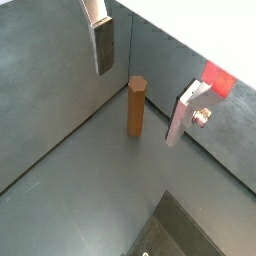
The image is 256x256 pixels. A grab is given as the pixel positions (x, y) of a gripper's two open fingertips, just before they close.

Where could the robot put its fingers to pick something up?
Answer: [[122, 99], [150, 102]]

